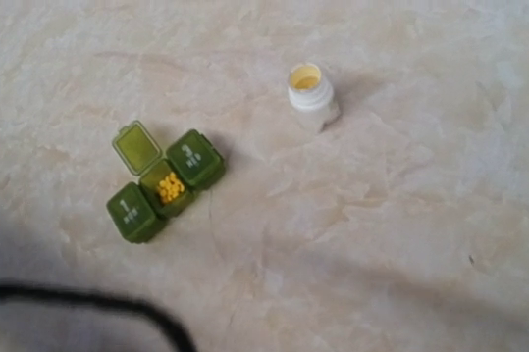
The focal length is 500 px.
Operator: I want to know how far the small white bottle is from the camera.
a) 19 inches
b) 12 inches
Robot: b
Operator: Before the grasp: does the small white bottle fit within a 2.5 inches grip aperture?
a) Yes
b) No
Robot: a
